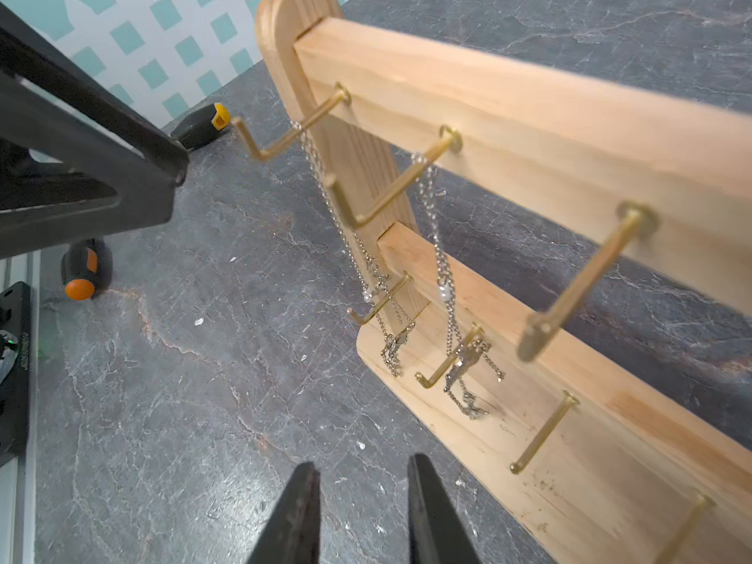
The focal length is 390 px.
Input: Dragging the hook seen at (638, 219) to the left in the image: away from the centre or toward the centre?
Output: toward the centre
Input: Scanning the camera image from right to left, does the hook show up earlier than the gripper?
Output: yes
